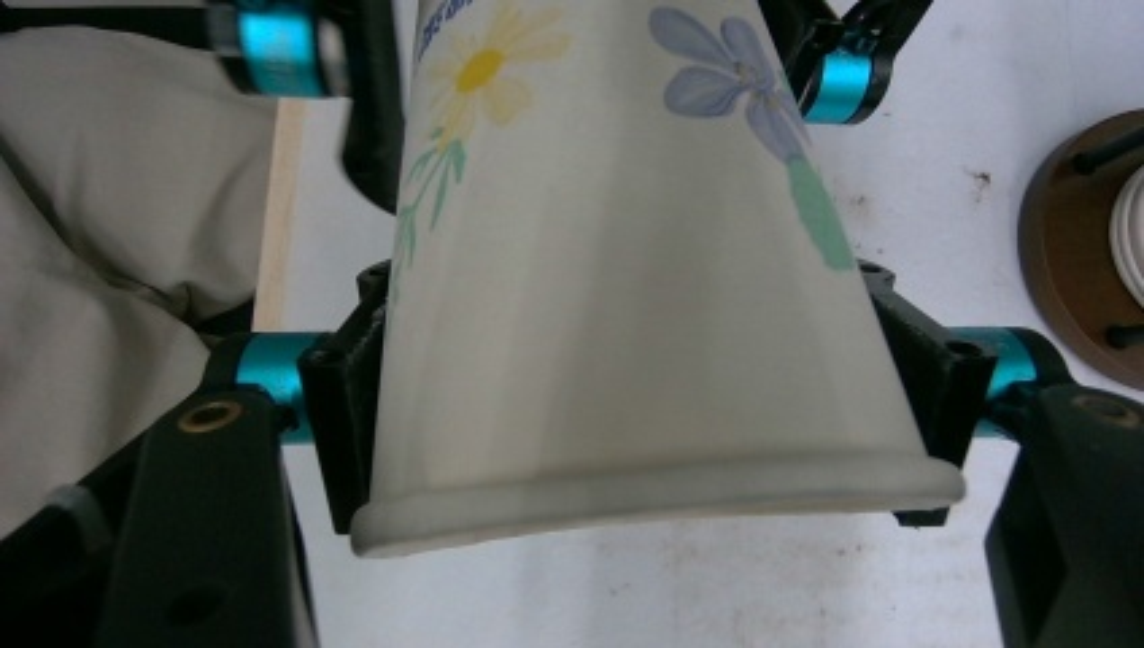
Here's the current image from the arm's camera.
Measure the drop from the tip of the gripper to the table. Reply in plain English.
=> I'd estimate 0.096 metres.
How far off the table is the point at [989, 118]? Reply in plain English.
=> It's 0.000 metres up.
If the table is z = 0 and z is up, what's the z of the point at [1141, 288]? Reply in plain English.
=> Its height is 0.016 metres.
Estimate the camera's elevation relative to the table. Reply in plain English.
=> The camera is at 0.208 metres.
